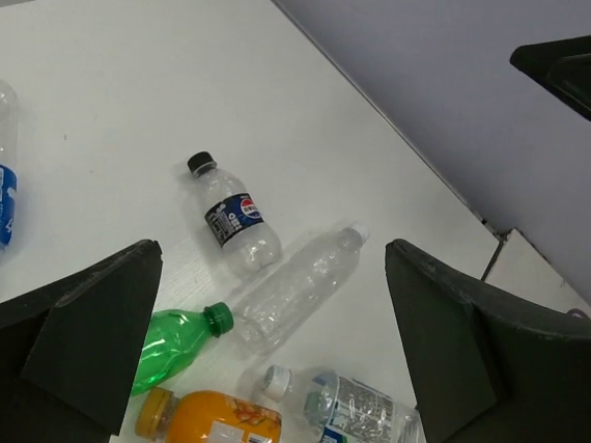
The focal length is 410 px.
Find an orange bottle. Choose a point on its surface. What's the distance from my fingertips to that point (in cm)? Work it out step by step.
Where the fingertips would meet: at (273, 244), depth ≈ 14.9 cm
Orange bottle: at (197, 417), depth ≈ 33.0 cm
Ahead = object depth − fingertip depth = 33.0 − 14.9 = 18.1 cm
Right of the fingertips ≈ -6.9 cm
Down from the fingertips ≈ 16.2 cm
Total distance = √(ahead² + right² + down²) = √(18.1² + (-6.9)² + 16.2²) = 25.3 cm
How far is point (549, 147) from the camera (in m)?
0.622
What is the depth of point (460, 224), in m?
0.666
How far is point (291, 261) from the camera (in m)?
0.474
